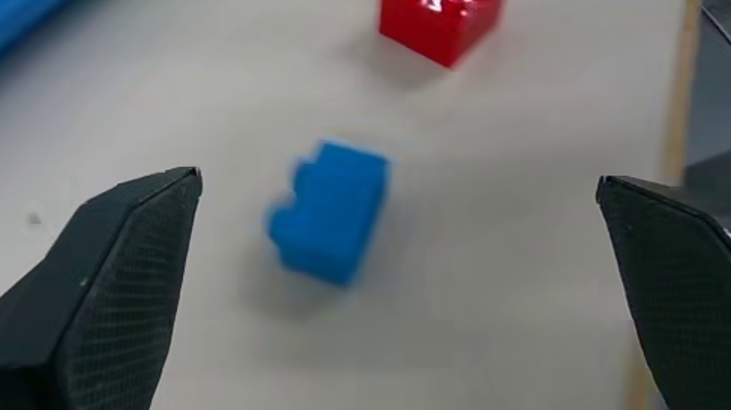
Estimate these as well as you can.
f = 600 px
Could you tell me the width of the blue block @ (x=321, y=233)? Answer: Approx. 22 mm.
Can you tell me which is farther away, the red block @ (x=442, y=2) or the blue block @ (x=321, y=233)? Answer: The red block.
